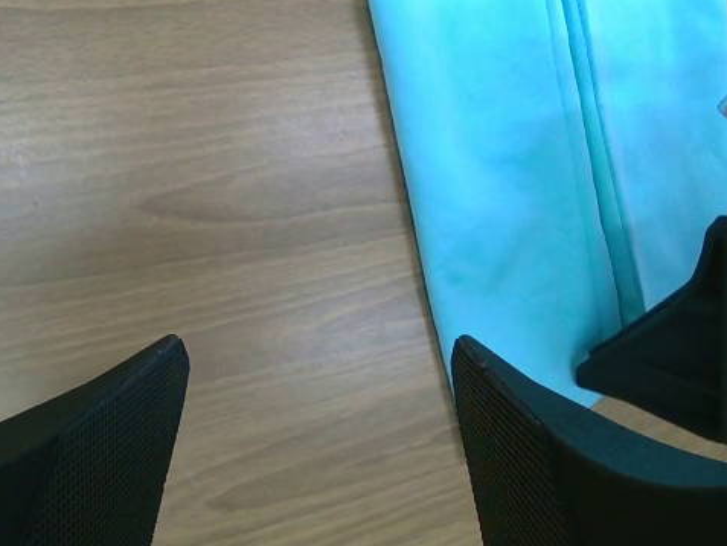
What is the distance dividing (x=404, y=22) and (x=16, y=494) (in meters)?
0.256

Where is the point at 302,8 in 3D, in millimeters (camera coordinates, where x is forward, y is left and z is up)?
(261, 27, 116)

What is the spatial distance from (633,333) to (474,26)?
16.8 cm

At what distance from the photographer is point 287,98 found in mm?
262

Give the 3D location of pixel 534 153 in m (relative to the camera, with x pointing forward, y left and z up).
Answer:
(0.315, -0.089, 0.063)

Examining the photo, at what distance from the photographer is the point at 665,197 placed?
1.168ft

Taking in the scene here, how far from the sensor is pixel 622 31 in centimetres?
33.0

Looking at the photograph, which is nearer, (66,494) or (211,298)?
(66,494)

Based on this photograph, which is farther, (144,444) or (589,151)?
(589,151)

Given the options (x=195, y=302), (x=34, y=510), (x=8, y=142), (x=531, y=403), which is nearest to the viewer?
(x=34, y=510)

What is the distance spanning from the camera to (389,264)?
0.290m

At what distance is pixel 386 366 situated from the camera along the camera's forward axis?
0.967ft

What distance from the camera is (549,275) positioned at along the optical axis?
324 mm

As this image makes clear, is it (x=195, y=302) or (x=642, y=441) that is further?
(x=195, y=302)

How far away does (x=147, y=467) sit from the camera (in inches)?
4.66

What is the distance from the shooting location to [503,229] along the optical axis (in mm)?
310

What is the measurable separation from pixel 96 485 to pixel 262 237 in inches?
6.96

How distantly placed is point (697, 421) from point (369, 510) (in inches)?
6.33

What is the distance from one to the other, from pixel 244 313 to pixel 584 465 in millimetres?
208

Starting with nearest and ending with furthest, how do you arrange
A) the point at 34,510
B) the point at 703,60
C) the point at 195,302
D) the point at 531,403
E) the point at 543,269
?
the point at 34,510
the point at 531,403
the point at 195,302
the point at 543,269
the point at 703,60

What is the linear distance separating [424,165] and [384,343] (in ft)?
0.290

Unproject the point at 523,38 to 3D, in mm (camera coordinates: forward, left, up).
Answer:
(304, -81, 118)

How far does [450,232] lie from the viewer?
296 millimetres
